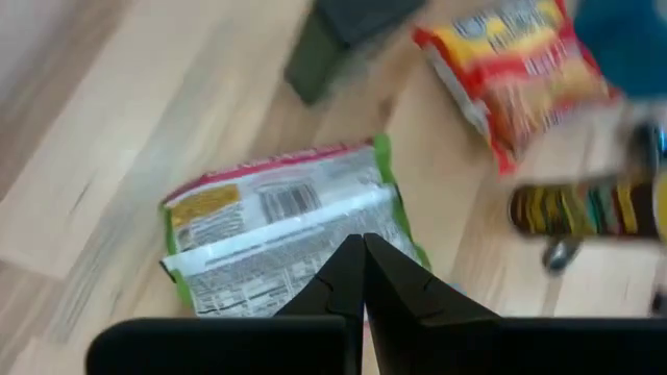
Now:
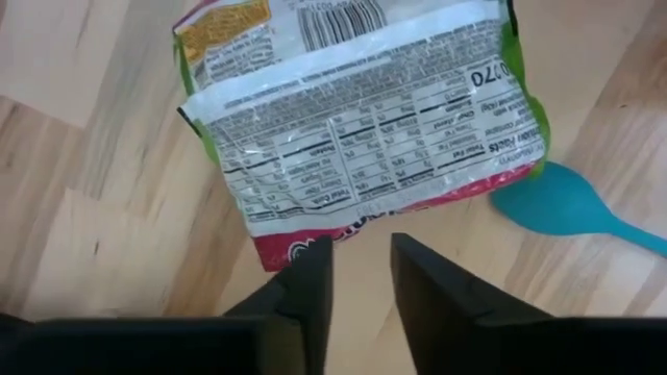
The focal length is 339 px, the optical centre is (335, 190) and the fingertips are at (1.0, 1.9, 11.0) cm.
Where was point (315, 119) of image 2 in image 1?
[273, 270]
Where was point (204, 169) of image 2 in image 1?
[171, 308]
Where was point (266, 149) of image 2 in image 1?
[236, 294]
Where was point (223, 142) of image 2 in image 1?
[202, 290]
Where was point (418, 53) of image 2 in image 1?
[342, 224]
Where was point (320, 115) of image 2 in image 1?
[277, 267]
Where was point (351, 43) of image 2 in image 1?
[297, 218]
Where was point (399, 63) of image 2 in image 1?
[330, 230]
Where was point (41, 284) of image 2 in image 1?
out of view
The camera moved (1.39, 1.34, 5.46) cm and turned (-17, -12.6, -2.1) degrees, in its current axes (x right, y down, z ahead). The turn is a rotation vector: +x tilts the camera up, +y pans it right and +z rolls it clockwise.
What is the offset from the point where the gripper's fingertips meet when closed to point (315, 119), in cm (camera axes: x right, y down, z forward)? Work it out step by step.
Same point in image 1: (273, 270)
Lens distortion: small
Without the rotation = (273, 270) rotated by (17, 12.6, 2.1) degrees = (348, 166)
Disparity in y = 166 − 119 = 47 px
Pixels from centre = 166 − 190 = -24 px
Depth = (focal length × move down − pixels from centre × move ahead) ÷ disparity = (339 × 1.34 − (-24) × 5.46) ÷ 47 = (454.26 − (-131.04)) ÷ 47 = 585.3 ÷ 47 = 12.5 cm
Right of the camera = (x − centre x) × depth ÷ focal length = (315 − 335) × 12.5 ÷ 339 = -0.7 cm
Down from the camera = (y − centre y) × depth ÷ focal length = (119 − 190) × 12.5 ÷ 339 = -2.6 cm
Offset = (right, down, depth) − fingertips = (-0.7, -2.6, 12.5) − (1.0, 1.9, 11.0) = (-1.7, -4.5, 1.5) cm
Is that point where the fingertips would close? no
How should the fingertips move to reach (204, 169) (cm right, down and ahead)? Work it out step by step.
Same point in image 1: (171, 308)
Lens distortion: small
Without the rotation = (171, 308) rotated by (17, 12.6, 2.1) degrees = (260, 194)
Disparity in x = 260 − 204 = 56 px
Pixels from centre = 260 − 335 = -75 px
Depth = (focal length × move right − pixels from centre × move ahead) ÷ disparity = (339 × 1.39 − (-75) × 5.46) ÷ 56 = (471.21 − (-409.5)) ÷ 56 = 880.71 ÷ 56 = 15.7 cm
Right of the camera = (x − centre x) × depth ÷ focal length = (204 − 335) × 15.7 ÷ 339 = -6.1 cm
Down from the camera = (y − centre y) × depth ÷ focal length = (169 − 190) × 15.7 ÷ 339 = -1.0 cm
Offset = (right, down, depth) − fingertips = (-6.1, -1.0, 15.7) − (1.0, 1.9, 11.0) = (-7.1, -2.9, 4.7) cm
Is that point where the fingertips would close? no
